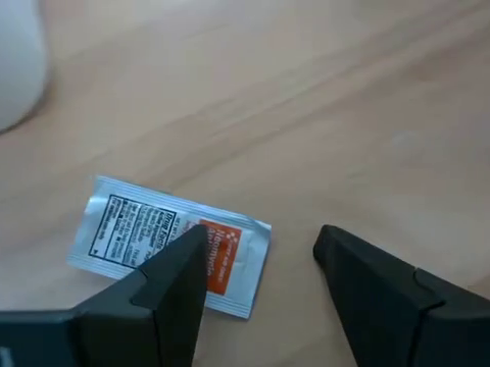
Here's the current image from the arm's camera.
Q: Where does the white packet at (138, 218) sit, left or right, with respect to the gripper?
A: Left.
